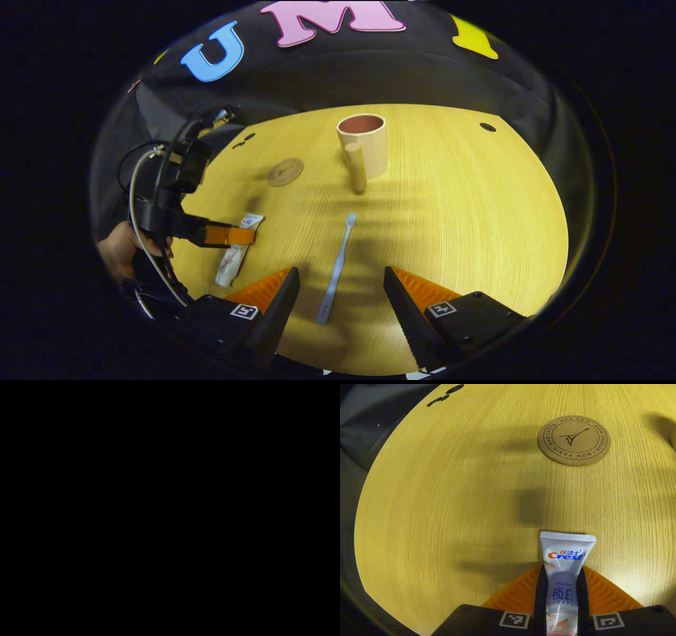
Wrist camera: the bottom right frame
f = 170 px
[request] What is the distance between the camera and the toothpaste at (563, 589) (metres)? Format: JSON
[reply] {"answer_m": 0.110}
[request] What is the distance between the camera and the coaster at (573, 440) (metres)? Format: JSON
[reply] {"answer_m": 0.171}
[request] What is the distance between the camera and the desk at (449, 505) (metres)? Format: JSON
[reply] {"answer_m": 0.192}
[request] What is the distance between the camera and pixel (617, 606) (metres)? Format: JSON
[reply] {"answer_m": 0.068}
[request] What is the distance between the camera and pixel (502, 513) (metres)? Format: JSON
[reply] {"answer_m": 0.170}
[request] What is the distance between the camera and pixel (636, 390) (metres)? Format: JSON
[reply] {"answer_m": 0.175}
